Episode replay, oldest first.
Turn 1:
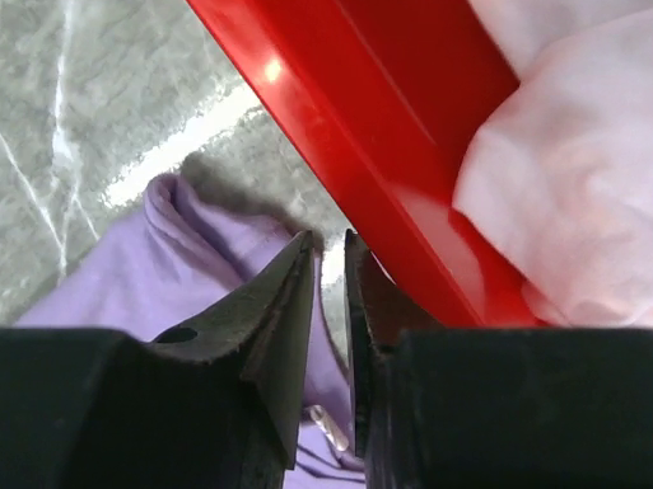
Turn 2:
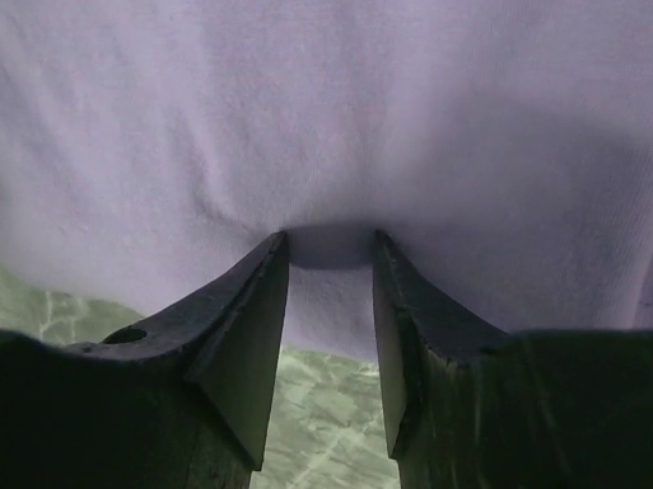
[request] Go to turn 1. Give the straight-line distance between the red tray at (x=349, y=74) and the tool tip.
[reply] 5.1 cm
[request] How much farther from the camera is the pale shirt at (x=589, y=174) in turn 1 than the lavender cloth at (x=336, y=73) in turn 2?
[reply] 3.2 cm
